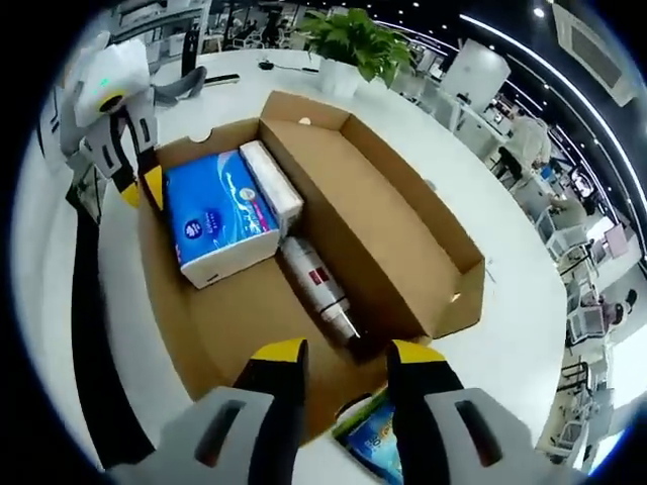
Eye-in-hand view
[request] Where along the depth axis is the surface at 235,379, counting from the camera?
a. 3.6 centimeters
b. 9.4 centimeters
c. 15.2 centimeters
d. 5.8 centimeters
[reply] c. 15.2 centimeters
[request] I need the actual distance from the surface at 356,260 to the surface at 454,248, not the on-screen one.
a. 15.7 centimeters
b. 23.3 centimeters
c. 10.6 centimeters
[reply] a. 15.7 centimeters
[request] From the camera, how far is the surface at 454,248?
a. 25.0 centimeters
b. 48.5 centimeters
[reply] a. 25.0 centimeters
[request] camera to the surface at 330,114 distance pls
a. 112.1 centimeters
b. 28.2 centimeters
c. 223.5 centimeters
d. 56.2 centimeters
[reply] b. 28.2 centimeters
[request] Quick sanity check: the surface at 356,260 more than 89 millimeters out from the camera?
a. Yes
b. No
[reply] a. Yes
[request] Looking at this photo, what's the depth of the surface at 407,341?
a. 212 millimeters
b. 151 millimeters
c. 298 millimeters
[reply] b. 151 millimeters
